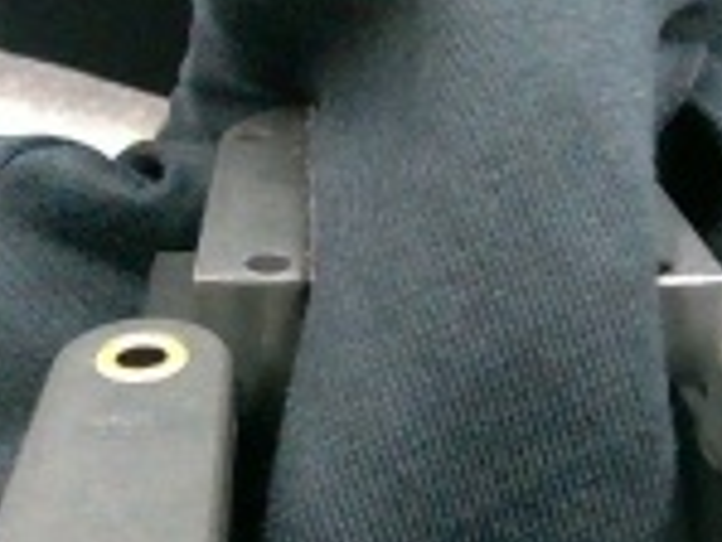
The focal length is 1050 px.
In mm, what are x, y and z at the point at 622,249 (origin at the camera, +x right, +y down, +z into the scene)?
(21, -2, 83)

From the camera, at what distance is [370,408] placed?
79 millimetres

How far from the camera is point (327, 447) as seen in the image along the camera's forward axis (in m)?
0.078

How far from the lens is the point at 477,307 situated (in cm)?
8.0

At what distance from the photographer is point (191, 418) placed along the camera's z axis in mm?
72

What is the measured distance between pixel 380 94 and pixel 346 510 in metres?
0.037

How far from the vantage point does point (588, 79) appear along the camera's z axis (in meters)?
0.089

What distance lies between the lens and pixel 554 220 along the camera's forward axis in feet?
0.272

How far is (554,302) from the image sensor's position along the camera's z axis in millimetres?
80

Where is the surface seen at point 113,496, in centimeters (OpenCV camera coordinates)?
(-1.5, 1.4, 6.4)

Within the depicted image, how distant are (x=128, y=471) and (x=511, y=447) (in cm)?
2.8

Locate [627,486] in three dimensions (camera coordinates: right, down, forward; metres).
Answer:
(0.019, 0.016, 0.077)

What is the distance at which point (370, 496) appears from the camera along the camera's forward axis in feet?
0.249

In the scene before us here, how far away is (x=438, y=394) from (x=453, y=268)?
0.010 m

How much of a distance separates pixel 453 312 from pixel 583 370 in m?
0.011

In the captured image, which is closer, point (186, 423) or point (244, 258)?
point (186, 423)

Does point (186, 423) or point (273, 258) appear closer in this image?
point (186, 423)

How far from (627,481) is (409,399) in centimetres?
1.7

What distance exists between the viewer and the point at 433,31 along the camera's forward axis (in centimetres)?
9.1

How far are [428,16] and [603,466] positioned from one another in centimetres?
4.1
